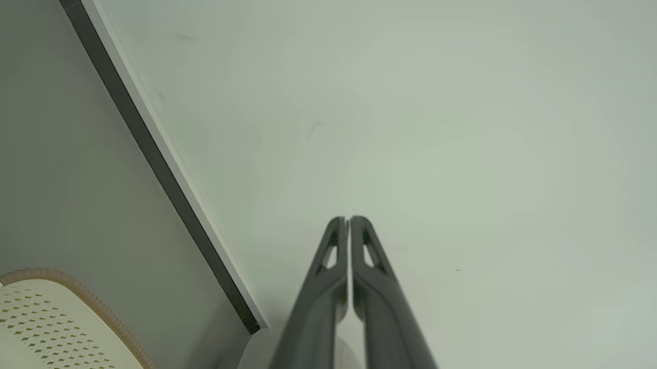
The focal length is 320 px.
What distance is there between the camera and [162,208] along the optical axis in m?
0.71

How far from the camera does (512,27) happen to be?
0.50m

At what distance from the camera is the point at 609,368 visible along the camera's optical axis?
79.4 centimetres

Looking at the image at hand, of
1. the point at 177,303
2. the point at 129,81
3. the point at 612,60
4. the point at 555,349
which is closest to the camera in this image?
the point at 612,60

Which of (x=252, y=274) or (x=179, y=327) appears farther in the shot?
(x=252, y=274)

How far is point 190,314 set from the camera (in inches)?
28.13

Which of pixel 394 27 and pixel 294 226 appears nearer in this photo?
pixel 394 27

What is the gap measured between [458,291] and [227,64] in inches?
28.17

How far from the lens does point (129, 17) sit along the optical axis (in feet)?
1.87

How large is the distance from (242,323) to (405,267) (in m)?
0.50

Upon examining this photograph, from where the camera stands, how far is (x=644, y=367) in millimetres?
772

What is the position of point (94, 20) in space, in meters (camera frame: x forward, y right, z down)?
(0.567, -0.412, -0.289)

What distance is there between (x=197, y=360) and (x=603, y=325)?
0.99m

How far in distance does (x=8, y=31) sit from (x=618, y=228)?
3.751ft

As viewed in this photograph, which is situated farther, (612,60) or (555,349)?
(555,349)

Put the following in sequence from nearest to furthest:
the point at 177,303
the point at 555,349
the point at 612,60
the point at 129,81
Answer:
the point at 612,60, the point at 129,81, the point at 177,303, the point at 555,349

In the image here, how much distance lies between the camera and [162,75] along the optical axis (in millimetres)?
609

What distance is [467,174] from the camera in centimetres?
61.9

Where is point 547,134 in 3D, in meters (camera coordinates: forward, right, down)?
(0.562, 0.400, -0.092)

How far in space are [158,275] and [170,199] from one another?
0.17 metres

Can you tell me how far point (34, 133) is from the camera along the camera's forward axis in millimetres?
486

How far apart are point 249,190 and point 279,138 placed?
0.14 meters

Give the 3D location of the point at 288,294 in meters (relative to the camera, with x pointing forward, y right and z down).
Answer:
(0.831, -0.107, 0.292)
